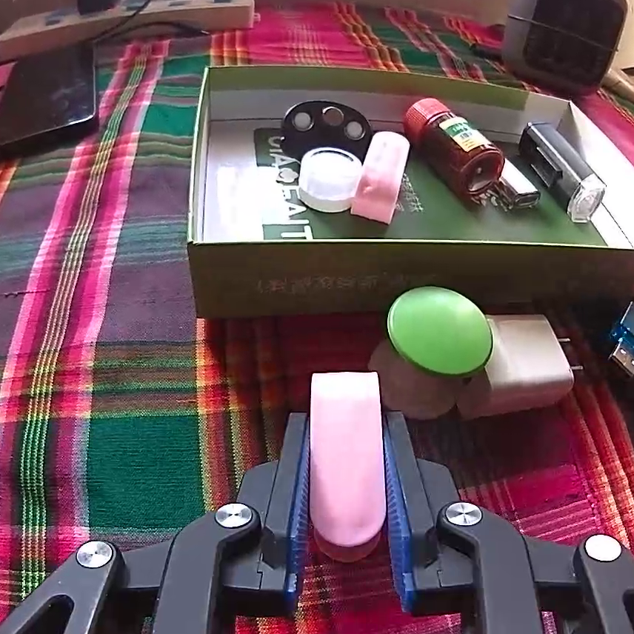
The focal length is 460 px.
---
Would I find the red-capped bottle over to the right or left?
right

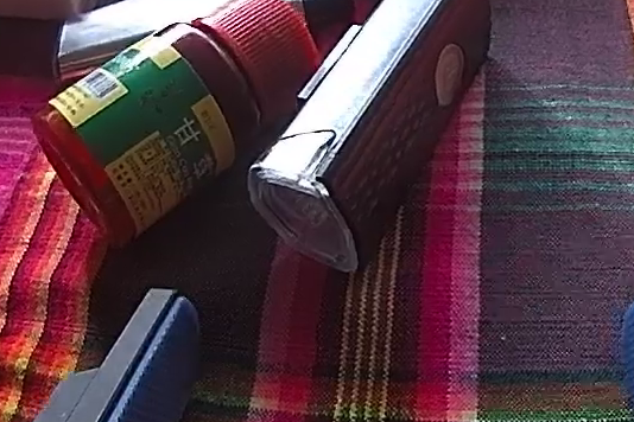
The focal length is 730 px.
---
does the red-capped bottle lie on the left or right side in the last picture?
left

